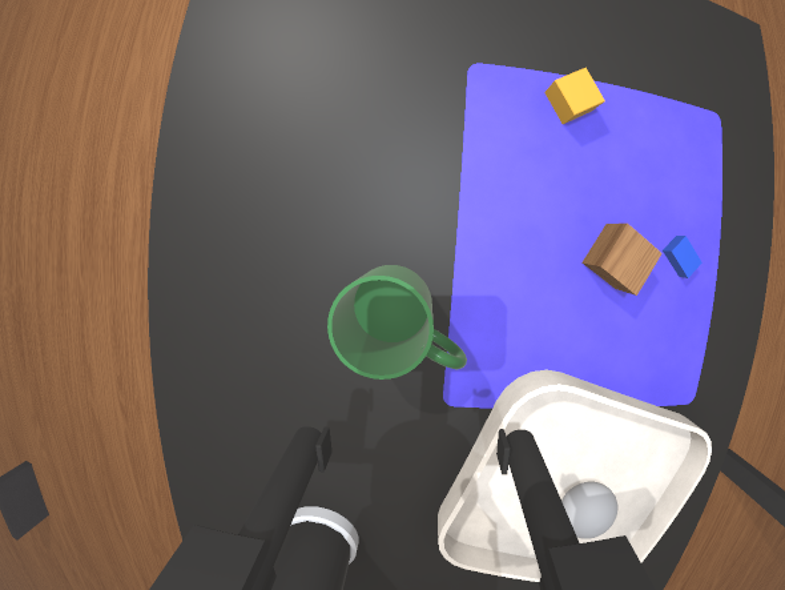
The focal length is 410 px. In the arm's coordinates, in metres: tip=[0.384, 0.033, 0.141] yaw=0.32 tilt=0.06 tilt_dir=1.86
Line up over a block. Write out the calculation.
Block: at (681, 256)
Going straight down, the gripper lands at: (419, 359)
Gap right in the image ≈ 0.255 m
Gap up in the image ≈ 0.068 m
Image right, in the arm's axes = (cos(yaw), sin(yaw)) = (cos(0.32), sin(0.32)) = (0.949, 0.315)
Image up, in the arm's axes = (-sin(yaw), cos(yaw)) = (-0.315, 0.949)
Move = gap right × image right + gap up × image up = 0.255 × (0.949, 0.315) + 0.068 × (-0.315, 0.949) = (0.221, 0.145) m
Goal = tip + move = (0.384, 0.033) + (0.221, 0.145) = (0.605, 0.178) m
Distance to move = √(0.221² + 0.145²) = 0.264 m
Lined up already (within 0.02 m)? 0.264 ≥ 0.02, so no
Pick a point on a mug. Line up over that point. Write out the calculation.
Mug: at (387, 325)
Going straight down, the gripper lands at: (419, 359)
Gap right in the image ≈ -0.030 m
Gap up in the image ≈ 0.004 m
Image right, in the arm's axes = (cos(yaw), sin(yaw)) = (cos(0.32), sin(0.32)) = (0.949, 0.315)
Image up, in the arm's axes = (-sin(yaw), cos(yaw)) = (-0.315, 0.949)
Move = gap right × image right + gap up × image up = -0.030 × (0.949, 0.315) + 0.004 × (-0.315, 0.949) = (-0.030, -0.006) m
Goal = tip + move = (0.384, 0.033) + (-0.030, -0.006) = (0.354, 0.027) m
Distance to move = √((-0.030)² + (-0.006)²) = 0.031 m
Lined up already (within 0.02 m)? 0.031 ≥ 0.02, so no
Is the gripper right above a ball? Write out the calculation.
Ball: at (591, 509)
Going straight down, the gripper lands at: (419, 359)
Gap right in the image ≈ 0.166 m
Gap up in the image ≈ -0.175 m
Image right, in the arm's axes = (cos(yaw), sin(yaw)) = (cos(0.32), sin(0.32)) = (0.949, 0.315)
Image up, in the arm's axes = (-sin(yaw), cos(yaw)) = (-0.315, 0.949)
Move = gap right × image right + gap up × image up = 0.166 × (0.949, 0.315) + (-0.175) × (-0.315, 0.949) = (0.213, -0.114) m
Goal = tip + move = (0.384, 0.033) + (0.213, -0.114) = (0.597, -0.081) m
Distance to move = √(0.213² + (-0.114)²) = 0.242 m
Lined up (within 0.02 m)? 0.242 ≥ 0.02, so no
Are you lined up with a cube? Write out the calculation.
Cube: at (622, 257)
Going straight down, the gripper lands at: (419, 359)
Gap right in the image ≈ 0.171 m
Gap up in the image ≈ 0.068 m
Image right, in the arm's axes = (cos(yaw), sin(yaw)) = (cos(0.32), sin(0.32)) = (0.949, 0.315)
Image up, in the arm's axes = (-sin(yaw), cos(yaw)) = (-0.315, 0.949)
Move = gap right × image right + gap up × image up = 0.171 × (0.949, 0.315) + 0.068 × (-0.315, 0.949) = (0.141, 0.118) m
Goal = tip + move = (0.384, 0.033) + (0.141, 0.118) = (0.525, 0.151) m
Distance to move = √(0.141² + 0.118²) = 0.184 m
Lined up (within 0.02 m)? 0.184 ≥ 0.02, so no
